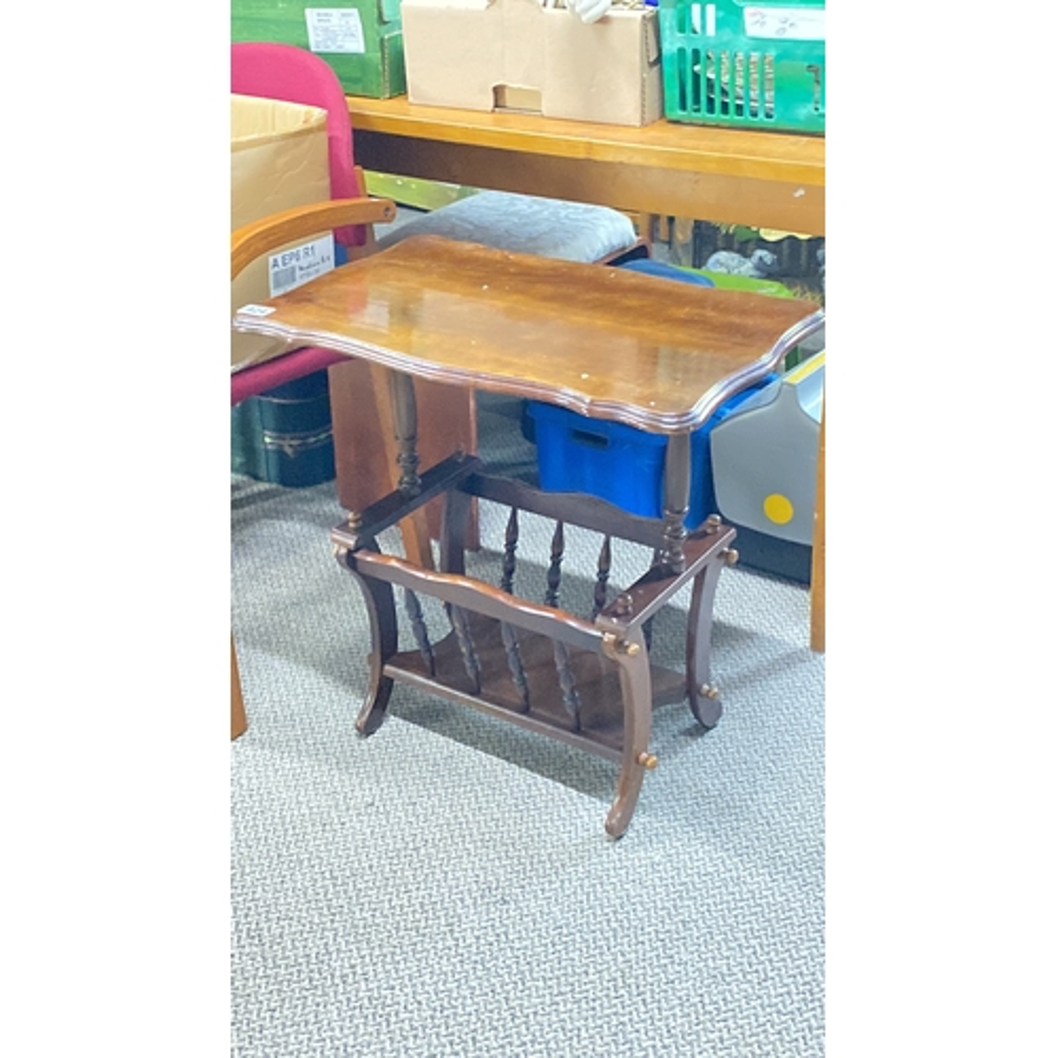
Q1. Now determine: the blue plastic storage box seen at [623, 460] or the polished table top, which is farther from the camera?
A1. the blue plastic storage box

Q2. What's the camera's distance to pixel [758, 163], in feet?
A2. 6.4 ft

Q3. How far from the camera would you say the red upholstered chair seen at [295, 360] is, in feet?
A3. 7.2 ft

Q4. Is the camera more than 9 ft away from the cardboard box seen at [271, 189]? (Y/N)
A4. N

Q5. What's the range from the camera to the table leg foot seen at [633, 726], in feet?
A5. 6.2 ft

Q6. Compare the depth of pixel [800, 635] and pixel [515, 455]. Which is farther?
A6. pixel [515, 455]

Q7. Quick one: depth of pixel [333, 335], in feet?
A7. 6.0 ft

